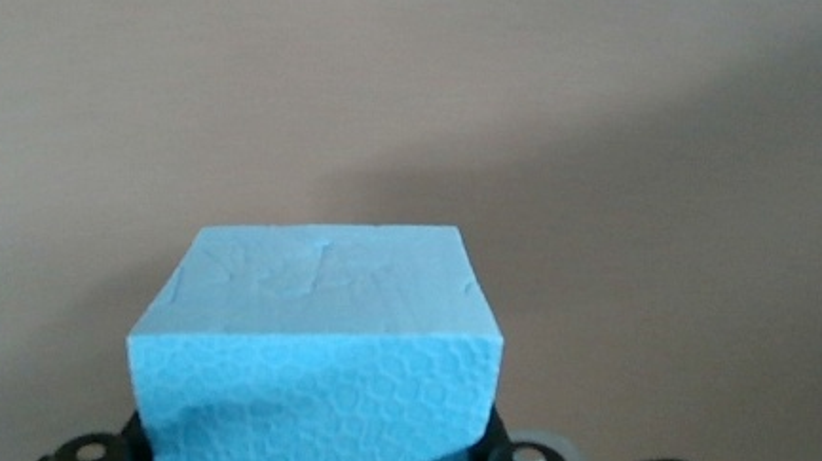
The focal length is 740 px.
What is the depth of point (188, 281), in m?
0.126
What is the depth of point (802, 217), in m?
0.254
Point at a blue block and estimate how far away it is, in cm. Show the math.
Location: (317, 361)
Opposite edges: (139, 405), (490, 405)
Size in the image = 490 - 139 = 351 px
Real size ~ 5.4 cm
Depth = focal length * real size / size in the image = 740 * 5.4 / 351 = 11.4 cm
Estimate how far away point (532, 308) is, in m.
0.242
